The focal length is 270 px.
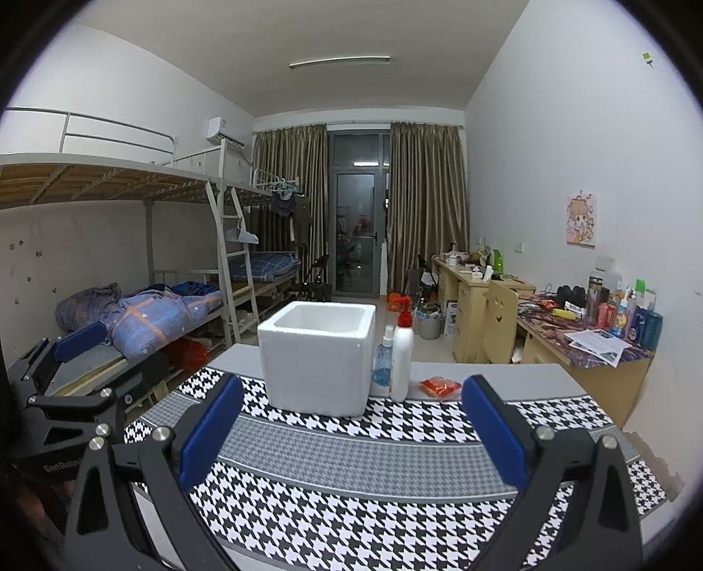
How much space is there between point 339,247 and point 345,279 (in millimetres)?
514

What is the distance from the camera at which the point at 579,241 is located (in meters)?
1.148

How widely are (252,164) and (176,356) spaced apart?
11.268ft

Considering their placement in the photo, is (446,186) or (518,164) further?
(446,186)

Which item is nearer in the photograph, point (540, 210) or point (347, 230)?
point (540, 210)

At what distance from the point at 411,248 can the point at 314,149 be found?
2.118 m

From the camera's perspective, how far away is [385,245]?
4.014 m

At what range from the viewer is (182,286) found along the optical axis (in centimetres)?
192.6

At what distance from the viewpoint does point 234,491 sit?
26.2 centimetres

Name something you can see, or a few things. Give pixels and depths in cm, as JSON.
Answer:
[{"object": "soft orange packet", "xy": [440, 387], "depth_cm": 49.5}, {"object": "white foam box", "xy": [317, 358], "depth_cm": 40.9}, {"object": "blue spray bottle", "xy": [383, 363], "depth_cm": 54.2}, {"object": "bench", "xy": [505, 378], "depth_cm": 54.7}]

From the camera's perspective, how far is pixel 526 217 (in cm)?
185.0

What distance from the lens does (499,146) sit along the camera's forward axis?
7.256ft

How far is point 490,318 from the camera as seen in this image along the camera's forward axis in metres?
1.306

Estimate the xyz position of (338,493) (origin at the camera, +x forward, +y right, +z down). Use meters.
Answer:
(0.280, -0.017, 0.250)

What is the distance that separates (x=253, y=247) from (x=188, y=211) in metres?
1.539

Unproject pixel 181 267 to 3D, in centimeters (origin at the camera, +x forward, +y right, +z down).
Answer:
(262.6, -195.3, -36.1)

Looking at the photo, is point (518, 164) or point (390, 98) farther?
point (390, 98)

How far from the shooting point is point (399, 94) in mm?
2995
